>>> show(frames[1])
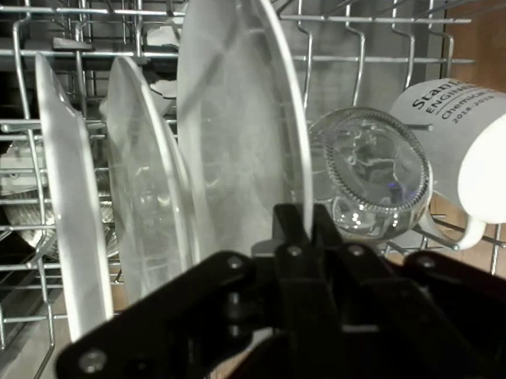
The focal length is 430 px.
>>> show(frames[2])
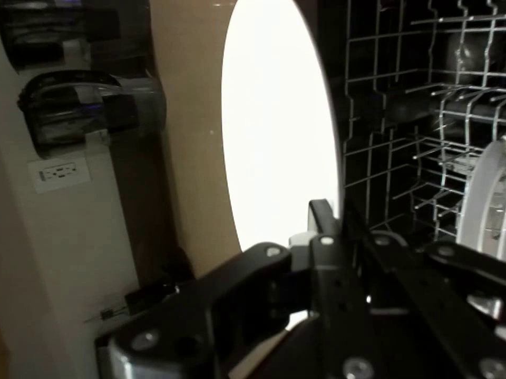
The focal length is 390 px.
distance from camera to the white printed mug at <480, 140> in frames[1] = 26.8 cm
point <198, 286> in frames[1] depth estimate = 10.9 cm
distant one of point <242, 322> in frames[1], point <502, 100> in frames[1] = Point <502, 100> in frames[1]
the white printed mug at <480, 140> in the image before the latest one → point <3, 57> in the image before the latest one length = 31.7 cm
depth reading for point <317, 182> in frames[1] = 22.2 cm
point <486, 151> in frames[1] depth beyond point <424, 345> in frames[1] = 18.7 cm
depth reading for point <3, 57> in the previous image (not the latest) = 28.8 cm
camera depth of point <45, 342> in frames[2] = 104.6 cm
